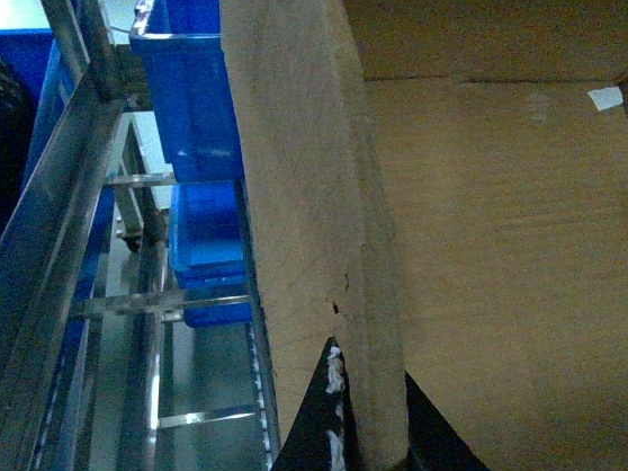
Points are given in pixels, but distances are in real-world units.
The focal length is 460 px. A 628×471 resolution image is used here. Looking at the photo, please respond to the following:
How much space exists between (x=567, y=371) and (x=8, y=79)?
0.835m

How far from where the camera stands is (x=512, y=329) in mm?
265

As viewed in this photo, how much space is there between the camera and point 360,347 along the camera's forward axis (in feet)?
0.236

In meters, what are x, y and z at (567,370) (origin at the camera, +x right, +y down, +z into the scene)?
(0.151, 0.080, 0.263)

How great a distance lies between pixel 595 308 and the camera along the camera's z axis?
282mm

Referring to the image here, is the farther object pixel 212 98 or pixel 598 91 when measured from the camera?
pixel 212 98

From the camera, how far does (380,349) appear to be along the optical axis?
0.069 meters

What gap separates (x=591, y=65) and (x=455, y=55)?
11.6 centimetres

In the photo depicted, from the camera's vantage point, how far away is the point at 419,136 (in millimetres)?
298

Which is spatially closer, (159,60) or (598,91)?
(598,91)

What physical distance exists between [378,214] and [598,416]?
0.271 metres

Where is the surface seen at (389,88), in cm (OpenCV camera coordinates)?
(5.0, -9.8, 30.4)

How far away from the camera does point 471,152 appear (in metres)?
0.303

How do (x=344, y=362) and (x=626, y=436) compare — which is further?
(x=626, y=436)

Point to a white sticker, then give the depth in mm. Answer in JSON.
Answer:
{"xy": [604, 97], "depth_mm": 346}

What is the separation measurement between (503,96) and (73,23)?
0.688m

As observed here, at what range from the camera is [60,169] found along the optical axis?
542 mm

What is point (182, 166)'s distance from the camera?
1.814 ft
